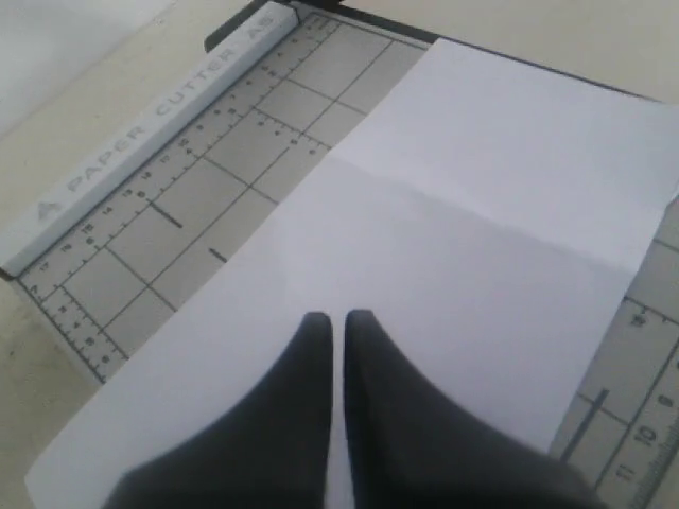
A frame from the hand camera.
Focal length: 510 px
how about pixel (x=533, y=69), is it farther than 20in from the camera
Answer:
no
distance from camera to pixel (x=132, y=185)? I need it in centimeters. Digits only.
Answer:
20.9
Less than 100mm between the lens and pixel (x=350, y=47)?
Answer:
no
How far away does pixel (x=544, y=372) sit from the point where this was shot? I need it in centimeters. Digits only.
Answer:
13.2
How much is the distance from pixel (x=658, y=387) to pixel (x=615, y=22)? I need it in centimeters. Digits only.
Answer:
19.3
